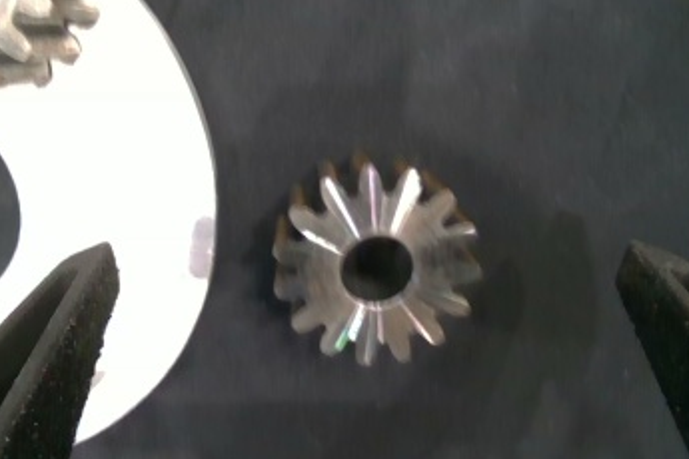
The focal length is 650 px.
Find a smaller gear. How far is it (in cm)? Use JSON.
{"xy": [376, 260], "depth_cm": 13.9}
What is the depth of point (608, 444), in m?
0.175
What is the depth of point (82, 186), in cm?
14.3
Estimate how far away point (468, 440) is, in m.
0.174
